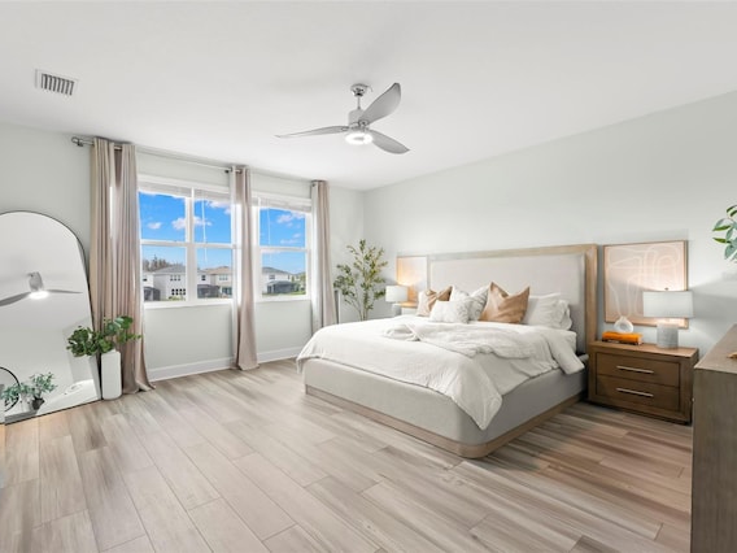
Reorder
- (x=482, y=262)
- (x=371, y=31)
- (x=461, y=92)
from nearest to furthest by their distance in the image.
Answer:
(x=371, y=31), (x=461, y=92), (x=482, y=262)

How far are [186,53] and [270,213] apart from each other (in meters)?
3.12

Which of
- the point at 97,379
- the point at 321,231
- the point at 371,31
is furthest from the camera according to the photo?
the point at 321,231

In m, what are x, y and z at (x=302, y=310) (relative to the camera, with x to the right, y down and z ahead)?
(-1.02, 0.53, 5.77)

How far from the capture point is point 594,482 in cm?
224

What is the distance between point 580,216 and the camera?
405 cm

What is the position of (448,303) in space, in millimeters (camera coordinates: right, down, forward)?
(886, 299, 4257)

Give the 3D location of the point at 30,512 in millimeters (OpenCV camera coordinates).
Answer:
(-1775, 1236, 1898)

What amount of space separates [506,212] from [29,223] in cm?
509

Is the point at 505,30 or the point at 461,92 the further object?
the point at 461,92

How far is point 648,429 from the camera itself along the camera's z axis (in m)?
3.02

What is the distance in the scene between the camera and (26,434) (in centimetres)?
288

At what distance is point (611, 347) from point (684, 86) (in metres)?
2.18

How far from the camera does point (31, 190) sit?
3.56 metres

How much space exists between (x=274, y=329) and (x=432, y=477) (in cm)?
362

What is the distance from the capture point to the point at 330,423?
307 cm

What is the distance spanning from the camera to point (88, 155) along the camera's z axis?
3.86 meters

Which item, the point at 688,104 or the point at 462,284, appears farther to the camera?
the point at 462,284

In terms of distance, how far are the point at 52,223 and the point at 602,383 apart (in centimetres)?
546

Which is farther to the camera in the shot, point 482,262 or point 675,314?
point 482,262

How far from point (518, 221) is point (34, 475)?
4875 mm

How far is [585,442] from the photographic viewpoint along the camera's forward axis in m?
2.77

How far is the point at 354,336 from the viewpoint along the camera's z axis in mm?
3443
